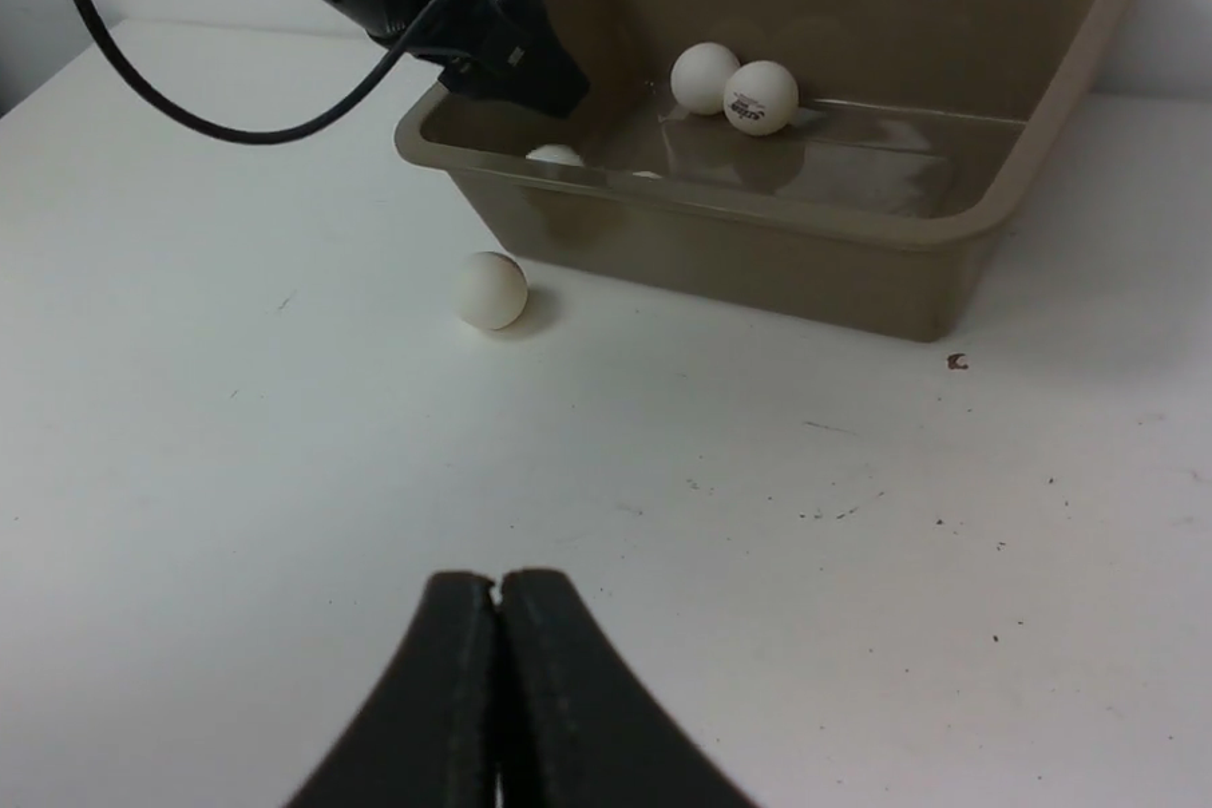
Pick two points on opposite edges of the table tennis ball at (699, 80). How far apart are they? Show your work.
Real size ≈ 4.1 cm
Opposite edges: (687, 110), (716, 42)
Apparent size = √((716 − 687)² + (110 − 42)²) = 74 px
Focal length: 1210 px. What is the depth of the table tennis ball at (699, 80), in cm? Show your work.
Depth = focal length × real size / apparent size = 1210 × 4.1 / 74 = 67.0 cm
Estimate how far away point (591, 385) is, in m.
0.585
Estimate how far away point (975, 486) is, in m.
0.485
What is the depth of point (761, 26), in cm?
69.0
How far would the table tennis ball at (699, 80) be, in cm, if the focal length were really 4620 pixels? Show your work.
Depth = focal length × real size / apparent size = 4620 × 4.1 / 74 = 256.0 cm
